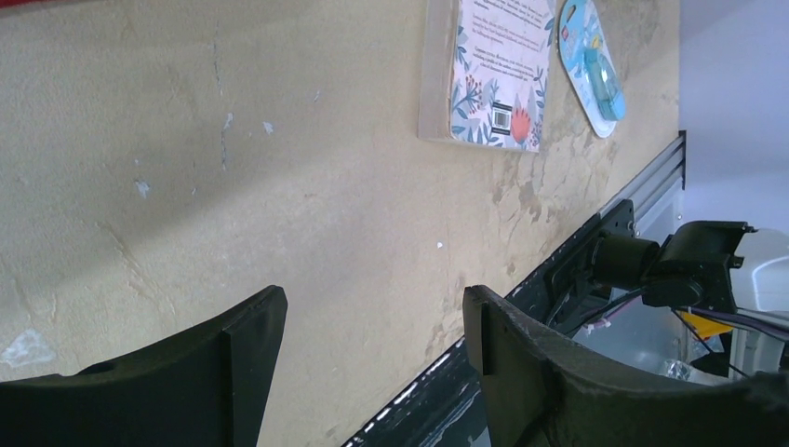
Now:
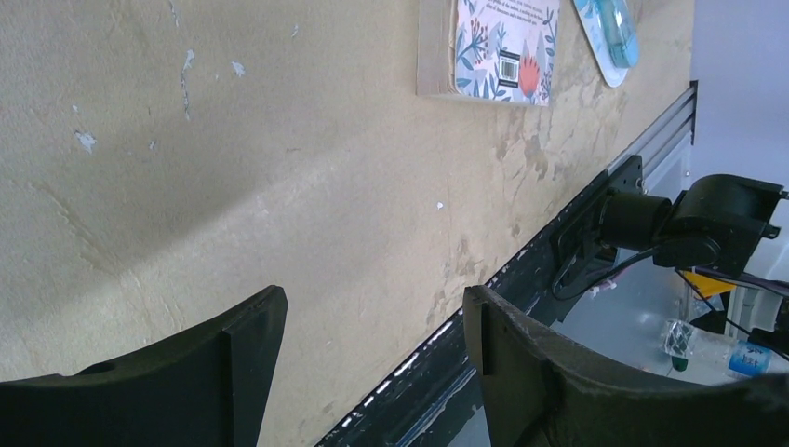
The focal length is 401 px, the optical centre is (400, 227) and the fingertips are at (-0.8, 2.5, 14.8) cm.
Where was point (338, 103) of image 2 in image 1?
[350, 154]
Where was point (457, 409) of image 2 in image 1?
[454, 438]
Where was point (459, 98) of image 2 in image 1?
[454, 142]
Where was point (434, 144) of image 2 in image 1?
[435, 189]
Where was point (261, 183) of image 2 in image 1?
[282, 224]
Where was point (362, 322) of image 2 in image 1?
[365, 351]
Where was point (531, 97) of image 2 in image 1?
[523, 143]
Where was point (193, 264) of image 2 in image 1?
[220, 293]
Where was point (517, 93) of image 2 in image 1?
[509, 140]
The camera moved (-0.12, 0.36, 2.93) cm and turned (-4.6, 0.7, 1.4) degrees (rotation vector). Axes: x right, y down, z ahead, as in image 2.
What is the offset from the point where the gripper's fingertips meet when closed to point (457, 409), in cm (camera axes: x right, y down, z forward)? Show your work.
In image 1: (454, 438)
Lens distortion: small, but the parallax is too slight for a reliable depth
Estimated depth ≈ 35.5 cm
Right of the camera = (x - centre x) * depth / focal length = (457 - 400) * 35.5 / 401 = 5.0 cm
Down from the camera = (y - centre y) * depth / focal length = (409 - 227) * 35.5 / 401 = 16.1 cm
From the fingertips = (right, down, depth) - fingertips = (5.0, 16.1, 35.5) - (-0.8, 2.5, 14.8) = (5.8, 13.6, 20.7) cm
Is that point where the fingertips would close? no
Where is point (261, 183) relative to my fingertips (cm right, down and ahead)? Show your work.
In image 1: (282, 224)
Lens distortion: small
Without the rotation = (282, 224) rotated by (4.6, -0.7, -1.4) degrees = (276, 195)
Parallax in x = 276 - 261 = 15 px
Pixels from centre = 276 - 400 = -124 px
Depth = (focal length * move right - pixels from centre * move ahead) / parallax = (401 * (-0.12) - (-124) * 2.93) / 15 = (-48.12 - (-363.32)) / 15 = 315.2 / 15 = 21.0 cm
Right of the camera = (x - centre x) * depth / focal length = (261 - 400) * 21.0 / 401 = -7.3 cm
Down from the camera = (y - centre y) * depth / focal length = (183 - 227) * 21.0 / 401 = -2.3 cm
From the fingertips = (right, down, depth) - fingertips = (-7.3, -2.3, 21.0) - (-0.8, 2.5, 14.8) = (-6.5, -4.8, 6.2) cm
Is that point where the fingertips would close? no
